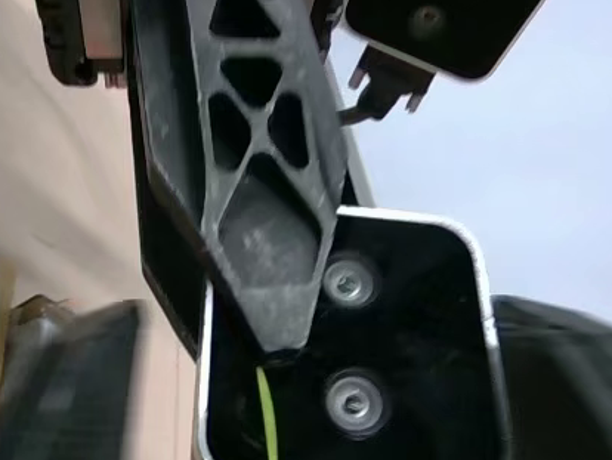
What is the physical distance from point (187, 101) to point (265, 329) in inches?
1.29

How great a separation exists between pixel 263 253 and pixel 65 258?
232 millimetres

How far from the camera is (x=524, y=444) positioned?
85 mm

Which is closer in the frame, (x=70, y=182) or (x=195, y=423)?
(x=195, y=423)

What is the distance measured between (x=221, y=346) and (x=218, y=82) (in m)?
0.037

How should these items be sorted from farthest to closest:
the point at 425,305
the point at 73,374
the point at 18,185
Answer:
the point at 18,185 > the point at 425,305 > the point at 73,374

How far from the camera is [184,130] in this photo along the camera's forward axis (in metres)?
0.079

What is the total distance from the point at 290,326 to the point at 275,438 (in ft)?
0.056

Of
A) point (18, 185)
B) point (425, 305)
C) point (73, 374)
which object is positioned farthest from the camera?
point (18, 185)

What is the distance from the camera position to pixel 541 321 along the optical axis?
0.299ft

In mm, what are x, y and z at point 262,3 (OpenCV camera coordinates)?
(-6, -33, 87)

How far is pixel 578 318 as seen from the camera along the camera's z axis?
9.1 centimetres

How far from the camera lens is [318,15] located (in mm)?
129

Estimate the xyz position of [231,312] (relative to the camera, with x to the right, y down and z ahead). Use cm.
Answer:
(-1.1, 1.2, 8.2)

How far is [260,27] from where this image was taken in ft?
0.290

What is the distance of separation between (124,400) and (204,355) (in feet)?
0.056

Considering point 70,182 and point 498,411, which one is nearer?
point 498,411

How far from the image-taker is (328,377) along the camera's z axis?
91mm

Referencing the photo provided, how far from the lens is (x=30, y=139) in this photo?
0.984 feet

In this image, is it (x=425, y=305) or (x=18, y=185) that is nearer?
(x=425, y=305)

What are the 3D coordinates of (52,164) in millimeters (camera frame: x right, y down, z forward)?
(-136, -35, 307)

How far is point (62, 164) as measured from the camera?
0.315 meters

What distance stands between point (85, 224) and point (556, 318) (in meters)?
0.268
